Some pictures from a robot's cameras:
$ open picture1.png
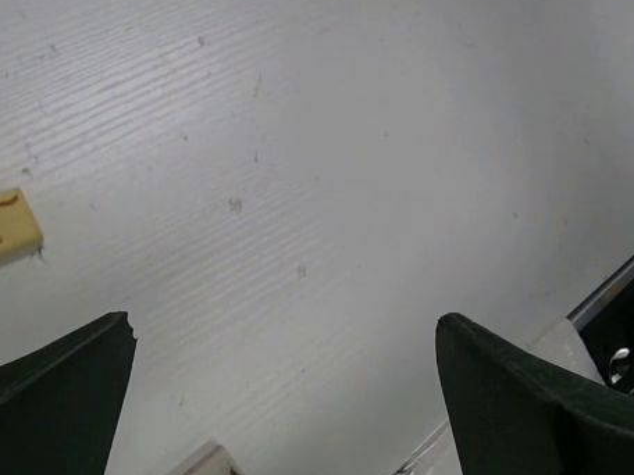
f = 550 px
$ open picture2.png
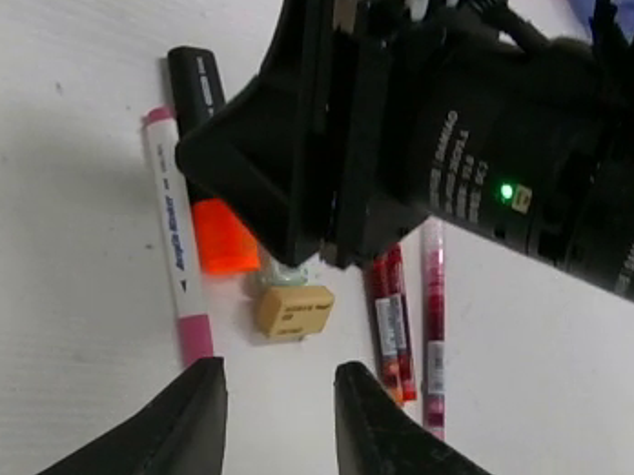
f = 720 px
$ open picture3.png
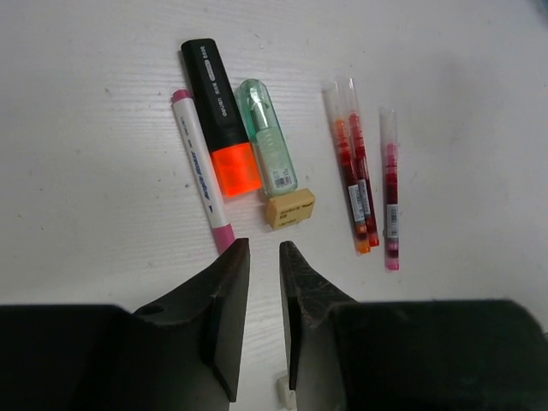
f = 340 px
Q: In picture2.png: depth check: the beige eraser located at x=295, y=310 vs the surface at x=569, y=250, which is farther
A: the beige eraser located at x=295, y=310
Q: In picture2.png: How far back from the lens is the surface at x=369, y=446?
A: 0.094 meters
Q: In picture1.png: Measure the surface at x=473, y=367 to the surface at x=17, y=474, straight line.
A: 0.089 meters
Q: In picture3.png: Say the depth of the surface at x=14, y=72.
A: 0.181 meters
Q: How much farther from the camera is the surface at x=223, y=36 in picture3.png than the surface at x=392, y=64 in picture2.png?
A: 0.045 meters
